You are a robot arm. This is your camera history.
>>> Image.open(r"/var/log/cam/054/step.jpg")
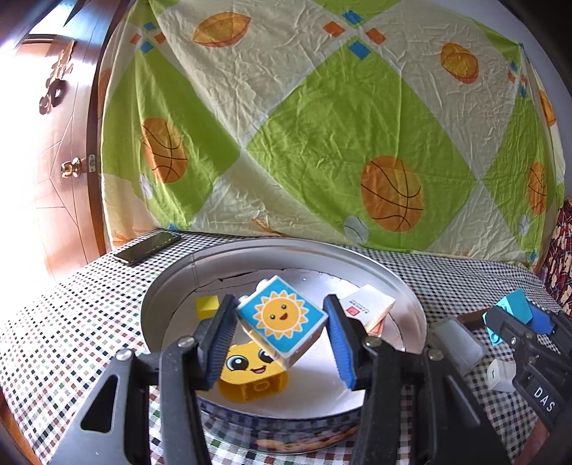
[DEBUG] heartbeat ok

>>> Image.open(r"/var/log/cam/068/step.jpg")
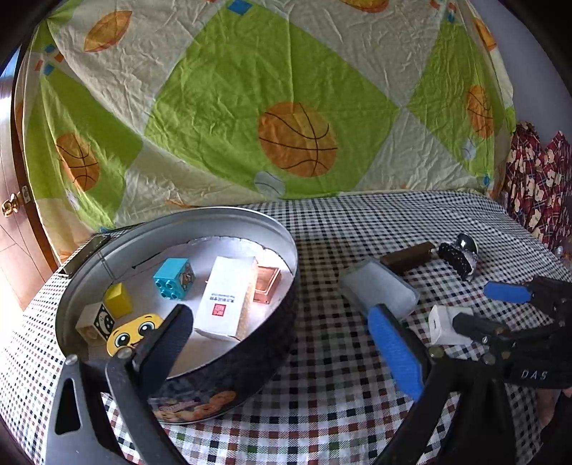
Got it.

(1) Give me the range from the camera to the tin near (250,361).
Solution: The tin near (250,361) sits about 117 mm away.
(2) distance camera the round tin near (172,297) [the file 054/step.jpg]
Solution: It's roughly 230 mm from the lens.
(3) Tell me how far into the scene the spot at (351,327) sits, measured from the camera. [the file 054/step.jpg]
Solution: It's roughly 88 mm from the lens.
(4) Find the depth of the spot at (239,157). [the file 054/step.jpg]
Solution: It's 434 mm away.
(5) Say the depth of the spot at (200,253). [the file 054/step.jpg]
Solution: It's 271 mm away.
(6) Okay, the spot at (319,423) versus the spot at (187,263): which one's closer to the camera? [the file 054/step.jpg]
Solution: The spot at (319,423) is closest.
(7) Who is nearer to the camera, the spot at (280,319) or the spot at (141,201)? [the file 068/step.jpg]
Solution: The spot at (280,319) is in front.
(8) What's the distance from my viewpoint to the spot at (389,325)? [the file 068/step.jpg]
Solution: Roughly 86 mm from the viewpoint.
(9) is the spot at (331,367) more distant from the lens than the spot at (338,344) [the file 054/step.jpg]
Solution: yep
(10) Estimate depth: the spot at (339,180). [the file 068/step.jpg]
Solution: 448 mm from the camera.
